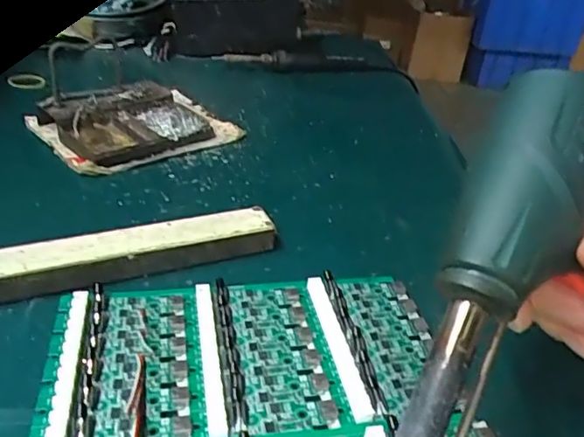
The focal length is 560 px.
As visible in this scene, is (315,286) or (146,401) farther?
(315,286)

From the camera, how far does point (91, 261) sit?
304 millimetres

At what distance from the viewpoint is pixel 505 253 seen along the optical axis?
17.1 centimetres

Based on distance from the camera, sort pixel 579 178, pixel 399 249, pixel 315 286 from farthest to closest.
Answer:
pixel 399 249
pixel 315 286
pixel 579 178

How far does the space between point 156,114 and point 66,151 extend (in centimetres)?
9.3

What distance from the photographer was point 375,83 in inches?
26.88

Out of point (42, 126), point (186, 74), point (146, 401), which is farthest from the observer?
point (186, 74)

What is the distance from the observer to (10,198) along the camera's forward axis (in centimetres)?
38.3

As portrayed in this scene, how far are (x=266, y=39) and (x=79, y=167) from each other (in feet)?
1.089

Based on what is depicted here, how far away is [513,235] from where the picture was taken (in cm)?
17.1

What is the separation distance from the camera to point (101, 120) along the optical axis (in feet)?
1.547

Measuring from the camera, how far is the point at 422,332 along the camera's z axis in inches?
11.70

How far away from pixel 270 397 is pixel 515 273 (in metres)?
0.130

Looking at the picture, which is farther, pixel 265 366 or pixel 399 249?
pixel 399 249

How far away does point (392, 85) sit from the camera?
696 mm

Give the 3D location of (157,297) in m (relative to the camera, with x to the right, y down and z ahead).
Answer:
(-0.073, 0.043, 0.305)

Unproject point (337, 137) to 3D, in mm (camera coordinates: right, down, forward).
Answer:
(41, -74, 510)

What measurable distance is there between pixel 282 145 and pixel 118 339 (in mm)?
271

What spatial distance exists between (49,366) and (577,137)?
23.7 cm

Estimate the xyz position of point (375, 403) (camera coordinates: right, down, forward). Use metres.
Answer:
(0.038, 0.084, 0.252)

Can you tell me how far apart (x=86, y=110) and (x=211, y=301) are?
24.8cm

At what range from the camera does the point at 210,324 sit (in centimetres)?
28.8

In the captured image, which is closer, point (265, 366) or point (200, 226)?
point (265, 366)
